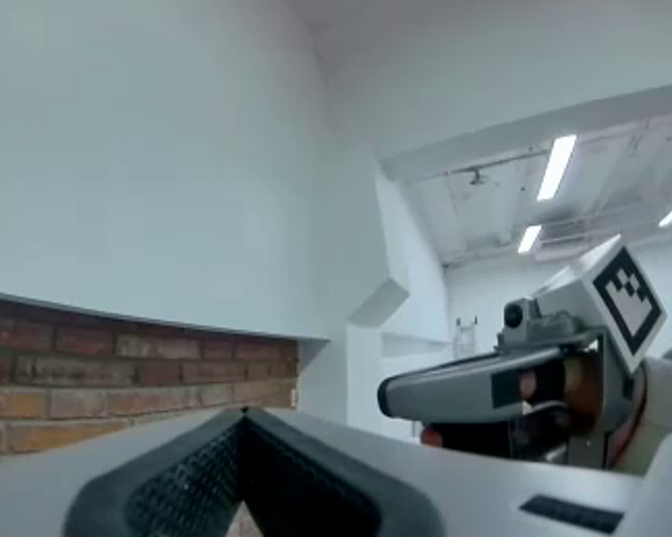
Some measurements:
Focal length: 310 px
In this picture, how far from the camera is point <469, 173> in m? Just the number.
3.27

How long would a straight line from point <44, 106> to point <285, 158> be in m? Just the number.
0.75

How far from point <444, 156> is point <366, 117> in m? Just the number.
0.39

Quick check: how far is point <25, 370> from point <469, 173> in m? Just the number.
3.70

